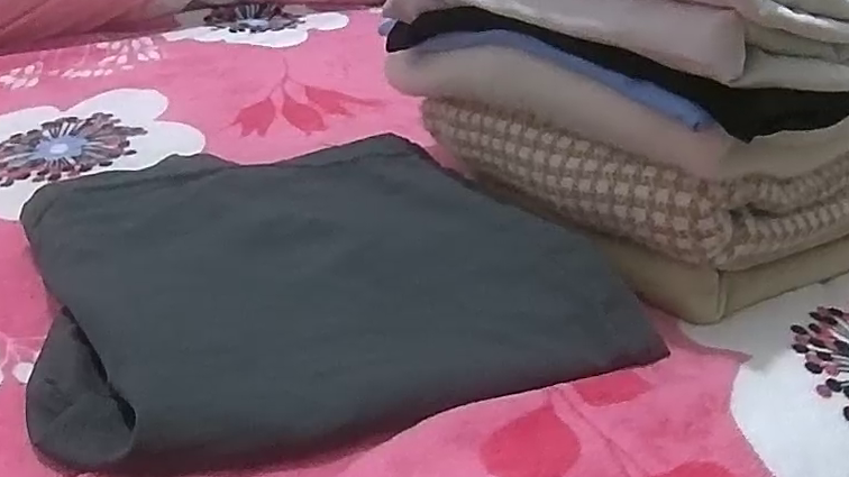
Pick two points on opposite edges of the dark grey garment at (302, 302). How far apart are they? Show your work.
Real size: about 27.5 cm
Edge pixels: (53, 328), (610, 270)
Apparent size = sqrt((610 - 53)^2 + (328 - 270)^2) = 560 px
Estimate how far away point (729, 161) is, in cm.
36.5
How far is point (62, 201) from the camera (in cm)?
45.1
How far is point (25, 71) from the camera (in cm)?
77.5
